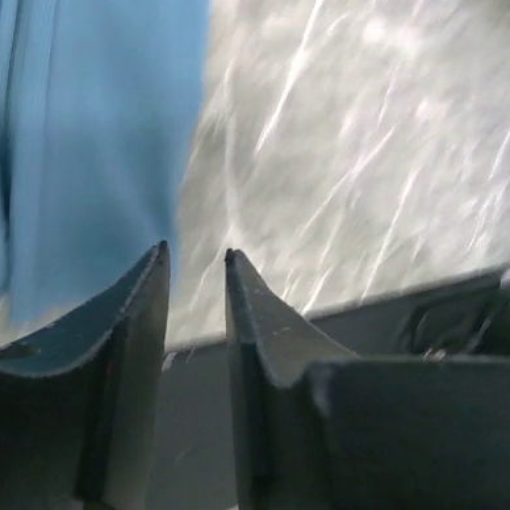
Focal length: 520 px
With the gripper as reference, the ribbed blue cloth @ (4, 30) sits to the left.
